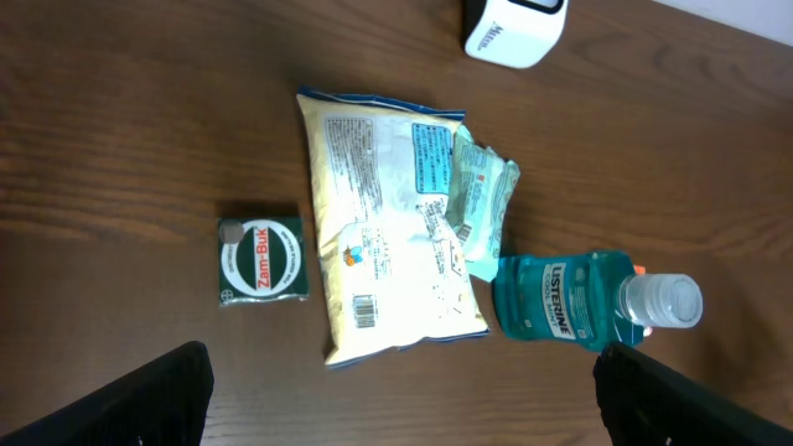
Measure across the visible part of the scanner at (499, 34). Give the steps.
Actual span ≈ 9.7 cm
Endpoints: (461, 34), (560, 34)
Apparent span = 560 - 461 = 99 px
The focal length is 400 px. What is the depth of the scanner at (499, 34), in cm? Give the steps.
Depth = focal length · actual span / apparent span = 400 · 9.7 / 99 = 39.2 cm
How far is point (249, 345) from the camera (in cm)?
30.2
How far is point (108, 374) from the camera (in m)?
0.27
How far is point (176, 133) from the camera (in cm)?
30.8
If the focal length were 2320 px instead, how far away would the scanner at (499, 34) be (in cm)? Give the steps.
Depth = focal length · actual span / apparent span = 2320 · 9.7 / 99 = 227.3 cm
